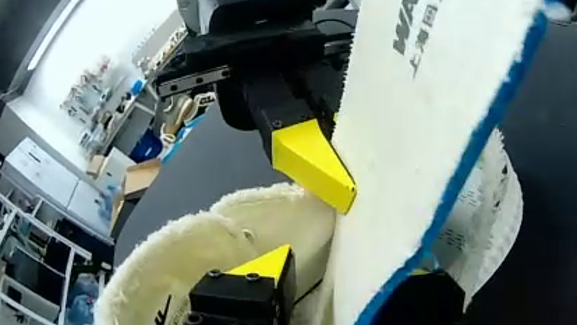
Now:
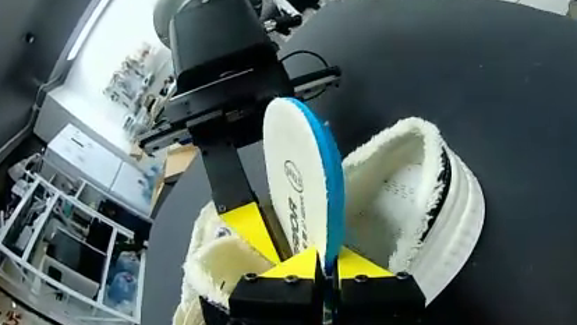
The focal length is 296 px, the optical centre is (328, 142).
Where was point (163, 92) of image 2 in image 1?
[120, 109]
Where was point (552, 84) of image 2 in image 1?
[537, 78]
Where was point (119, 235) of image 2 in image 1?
[76, 255]
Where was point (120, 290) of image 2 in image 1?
[80, 314]
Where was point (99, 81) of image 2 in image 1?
[57, 95]
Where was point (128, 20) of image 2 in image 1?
[89, 31]
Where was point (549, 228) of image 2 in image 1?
[554, 194]
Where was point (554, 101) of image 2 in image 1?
[540, 91]
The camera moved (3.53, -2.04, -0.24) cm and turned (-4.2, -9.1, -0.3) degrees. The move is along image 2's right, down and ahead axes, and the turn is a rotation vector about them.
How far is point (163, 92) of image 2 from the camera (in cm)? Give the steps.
Same point in image 1: (120, 109)
Lens distortion: too large to triangulate
Depth ≈ 415.3 cm
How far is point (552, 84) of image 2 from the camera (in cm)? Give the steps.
Same point in image 1: (537, 78)
Lens distortion: too large to triangulate
Depth ≈ 14.2 cm
